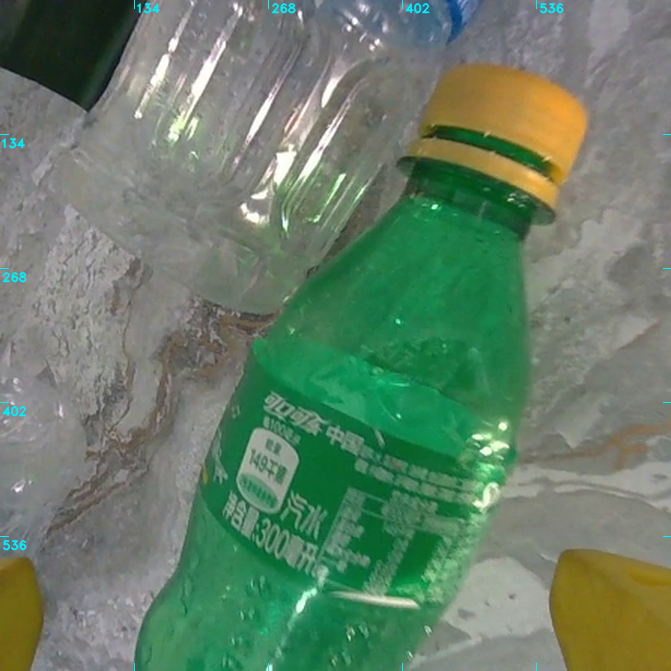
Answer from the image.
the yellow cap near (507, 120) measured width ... 1.8cm
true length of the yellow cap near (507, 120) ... 2.8cm
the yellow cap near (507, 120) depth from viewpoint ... 10.1cm
